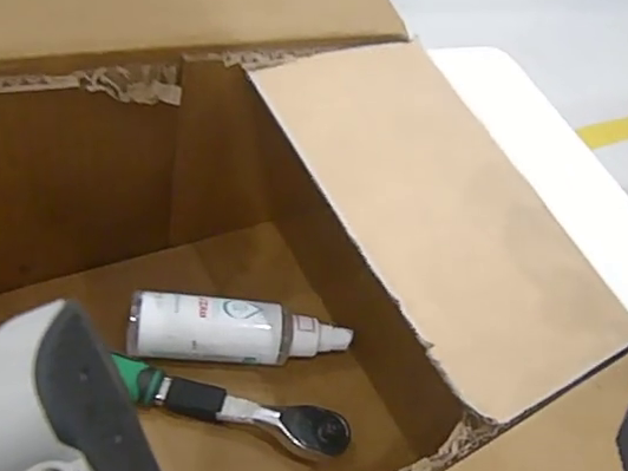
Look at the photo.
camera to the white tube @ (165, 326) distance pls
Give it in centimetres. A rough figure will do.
33 centimetres.
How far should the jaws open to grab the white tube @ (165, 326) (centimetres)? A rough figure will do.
4 centimetres.
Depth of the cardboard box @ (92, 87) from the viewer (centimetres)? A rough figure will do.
26 centimetres.
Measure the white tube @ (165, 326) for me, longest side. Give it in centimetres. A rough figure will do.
14 centimetres.
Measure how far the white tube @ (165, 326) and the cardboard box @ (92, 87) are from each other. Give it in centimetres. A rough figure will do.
13 centimetres.
